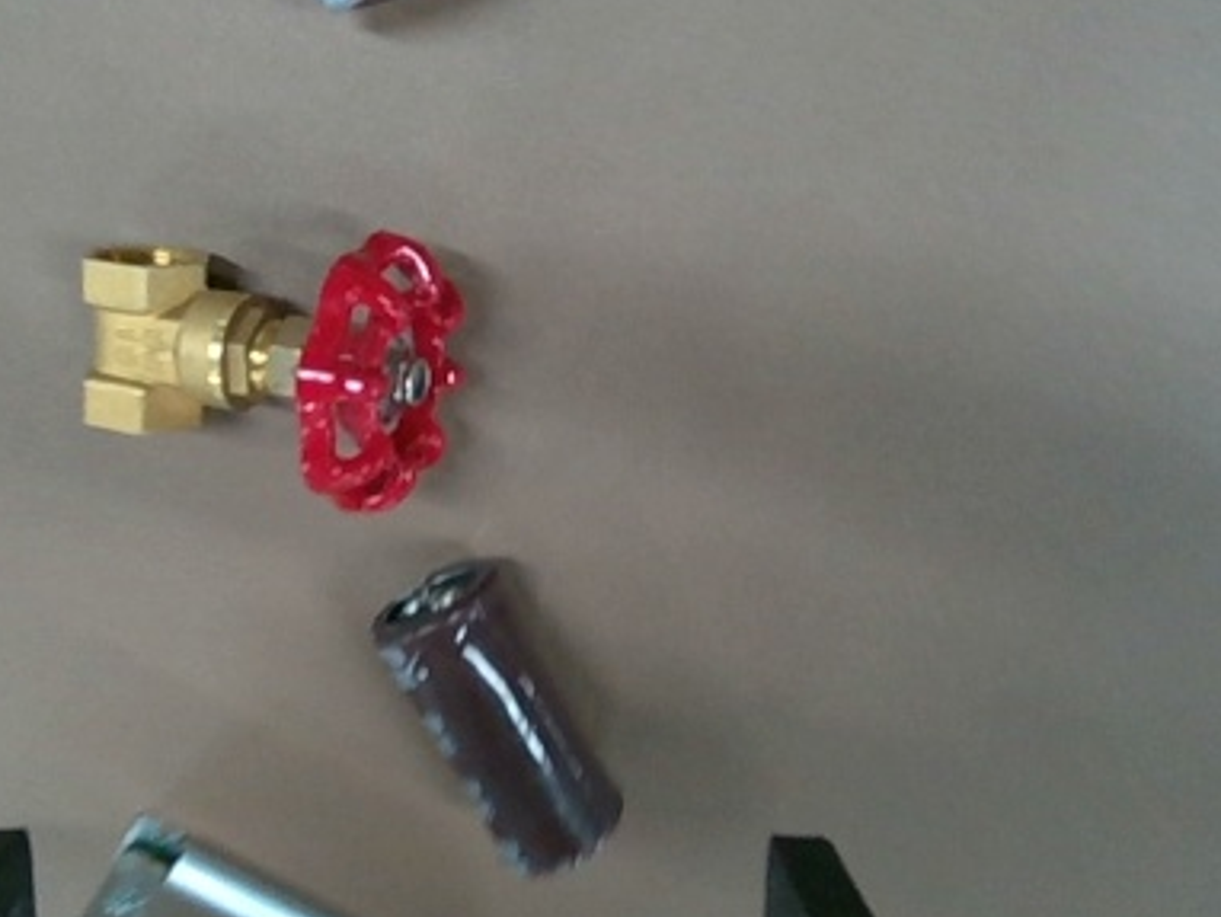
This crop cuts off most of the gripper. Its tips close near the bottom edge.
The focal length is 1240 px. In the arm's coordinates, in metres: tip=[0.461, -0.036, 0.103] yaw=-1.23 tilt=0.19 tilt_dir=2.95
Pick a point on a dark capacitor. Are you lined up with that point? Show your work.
Dark capacitor: at (500, 717)
Going straight down, the gripper lands at: (467, 635)
Gap right in the image ~ 0.007 m
Gap up in the image ~ -0.017 m
Image right, in the arm's axes = (cos(yaw), sin(yaw)) = (cos(-1.23), sin(-1.23)) = (0.334, -0.942)
Image up, in the arm's axes = (-sin(yaw), cos(yaw)) = (0.942, 0.334)
Move = gap right * image right + gap up * image up = 0.007 * (0.334, -0.942) + (-0.017) * (0.942, 0.334) = (-0.014, -0.012) m
Target = tip + move = (0.461, -0.036) + (-0.014, -0.012) = (0.447, -0.048) m
Distance to move = sqrt((-0.014)**2 + (-0.012)**2) = 0.018 m
Lined up (within 0.02 m)? 0.018 < 0.02, so yes
